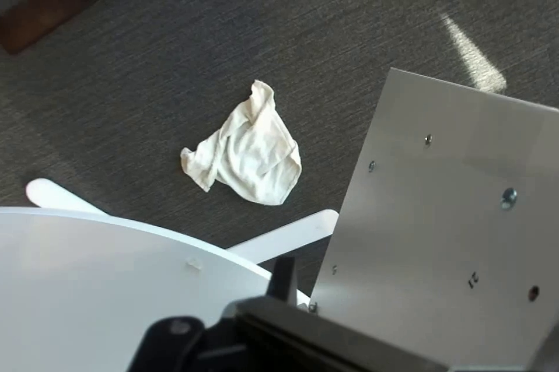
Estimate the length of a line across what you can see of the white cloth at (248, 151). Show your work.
True span ≈ 26.6 cm
Edges: (223, 125), (288, 193)
Apparent span = √((288 - 223)² + (193 - 125)²) = 94 px
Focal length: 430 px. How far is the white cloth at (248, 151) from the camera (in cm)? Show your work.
Depth = focal length · true span / apparent span = 430 · 26.6 / 94 = 121.7 cm
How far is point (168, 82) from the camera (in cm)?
113.1
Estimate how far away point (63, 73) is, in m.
1.102
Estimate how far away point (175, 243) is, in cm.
49.0
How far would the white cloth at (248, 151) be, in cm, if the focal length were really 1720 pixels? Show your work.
Depth = focal length · true span / apparent span = 1720 · 26.6 / 94 = 486.7 cm
